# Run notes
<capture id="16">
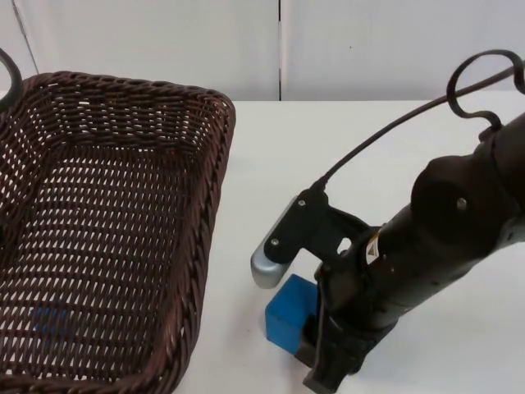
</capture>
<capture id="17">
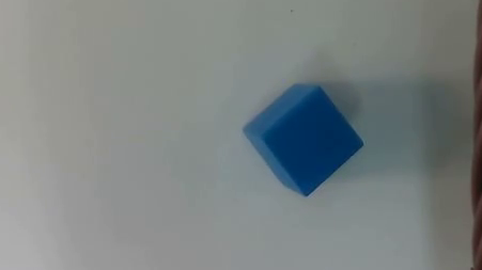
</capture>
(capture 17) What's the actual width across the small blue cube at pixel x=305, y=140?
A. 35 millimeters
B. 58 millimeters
A.
